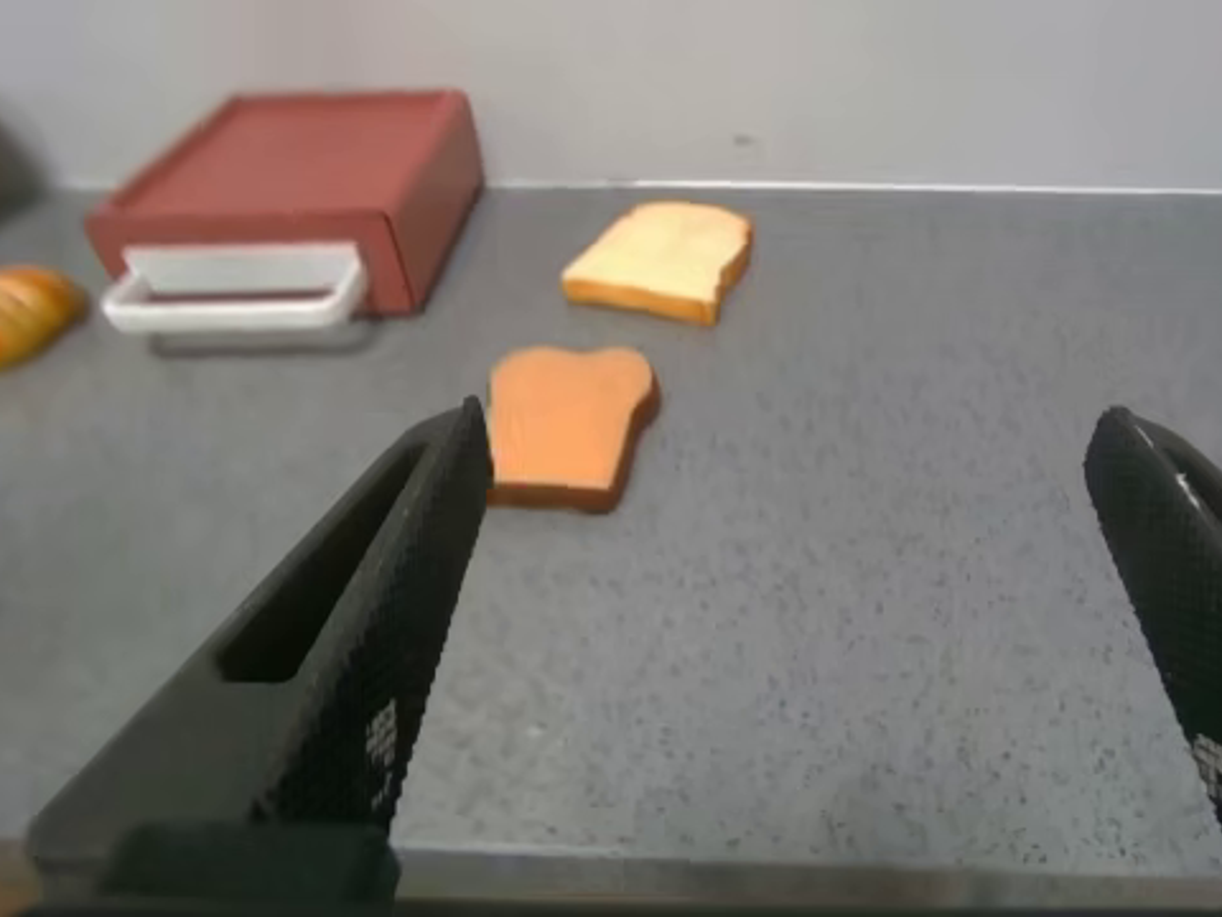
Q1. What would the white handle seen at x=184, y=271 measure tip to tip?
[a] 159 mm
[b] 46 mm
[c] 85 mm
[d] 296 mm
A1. a

